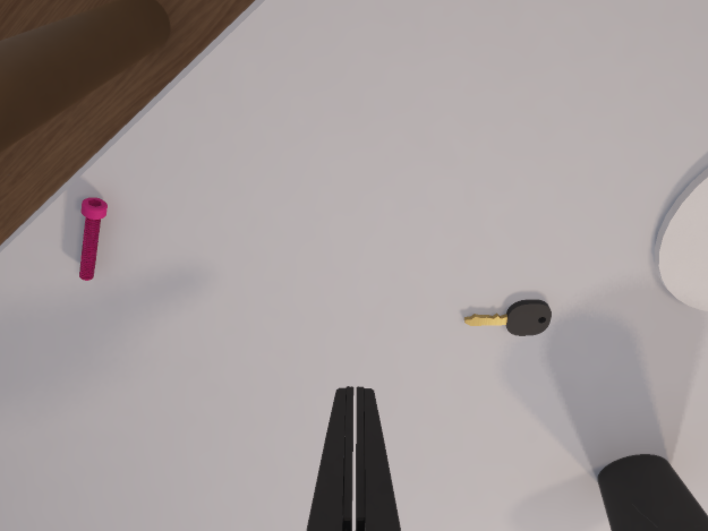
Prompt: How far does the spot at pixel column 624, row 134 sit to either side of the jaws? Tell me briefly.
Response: 10.3 centimetres right or so.

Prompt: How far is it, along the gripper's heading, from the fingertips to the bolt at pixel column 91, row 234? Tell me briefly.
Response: 8.6 centimetres more.

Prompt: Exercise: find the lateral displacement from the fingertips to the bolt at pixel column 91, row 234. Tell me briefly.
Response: Just about 11.2 centimetres left.

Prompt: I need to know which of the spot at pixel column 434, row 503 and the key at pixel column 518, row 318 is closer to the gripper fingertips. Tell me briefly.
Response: The key at pixel column 518, row 318 sits closer.

